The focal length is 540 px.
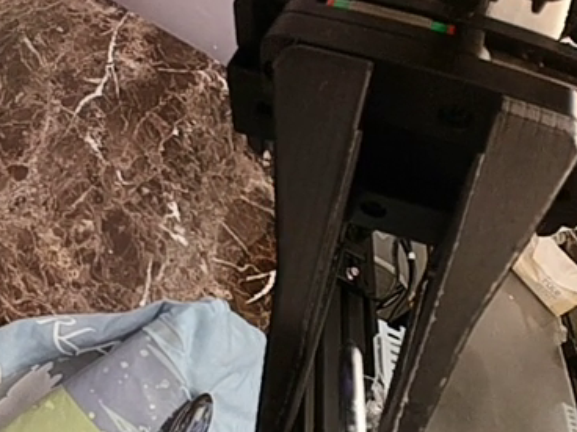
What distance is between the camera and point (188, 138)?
0.514 meters

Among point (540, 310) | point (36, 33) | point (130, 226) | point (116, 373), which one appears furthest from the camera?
point (540, 310)

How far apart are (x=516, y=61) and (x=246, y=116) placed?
77mm

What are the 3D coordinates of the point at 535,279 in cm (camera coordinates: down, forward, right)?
(9.5, 78.0, 38.7)

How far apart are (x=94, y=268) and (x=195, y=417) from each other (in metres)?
0.185

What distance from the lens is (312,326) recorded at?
0.098 m

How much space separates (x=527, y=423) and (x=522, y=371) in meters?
0.082

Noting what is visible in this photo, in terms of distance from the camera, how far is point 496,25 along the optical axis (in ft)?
0.377

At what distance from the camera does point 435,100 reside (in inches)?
4.40

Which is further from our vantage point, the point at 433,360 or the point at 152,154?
the point at 152,154

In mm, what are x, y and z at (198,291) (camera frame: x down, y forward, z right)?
(58, 413, -70)

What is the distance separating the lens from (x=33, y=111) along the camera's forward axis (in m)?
0.412

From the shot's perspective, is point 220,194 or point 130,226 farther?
point 220,194

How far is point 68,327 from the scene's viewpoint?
23.4cm

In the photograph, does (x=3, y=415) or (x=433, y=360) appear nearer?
(x=433, y=360)

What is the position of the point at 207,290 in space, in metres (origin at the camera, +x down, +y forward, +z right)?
(0.058, 0.421, -0.064)

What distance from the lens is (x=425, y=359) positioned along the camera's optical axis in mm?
94

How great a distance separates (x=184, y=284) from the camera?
409mm

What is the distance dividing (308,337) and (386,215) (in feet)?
0.208

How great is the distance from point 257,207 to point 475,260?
425 mm

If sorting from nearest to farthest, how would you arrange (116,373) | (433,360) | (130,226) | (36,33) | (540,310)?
1. (433,360)
2. (116,373)
3. (130,226)
4. (36,33)
5. (540,310)

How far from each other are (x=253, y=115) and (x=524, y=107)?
80 mm

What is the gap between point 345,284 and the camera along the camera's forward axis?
519 millimetres
